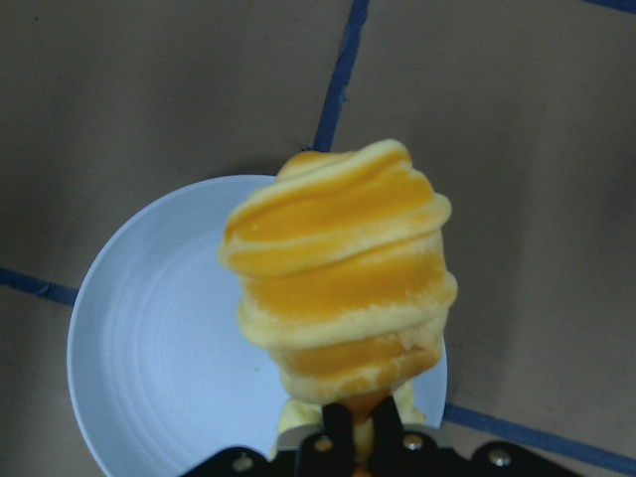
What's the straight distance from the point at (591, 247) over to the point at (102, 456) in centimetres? Close to 28.6 cm.
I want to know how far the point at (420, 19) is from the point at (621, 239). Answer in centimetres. Around 16.1 cm, point to point.
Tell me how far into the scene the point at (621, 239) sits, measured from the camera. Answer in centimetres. It's 24.8 cm away.
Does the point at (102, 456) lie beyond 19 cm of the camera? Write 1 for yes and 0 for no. 1
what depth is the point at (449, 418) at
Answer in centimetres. I'd say 25.9 cm.
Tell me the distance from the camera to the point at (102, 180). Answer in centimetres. Roughly 26.9 cm from the viewpoint.
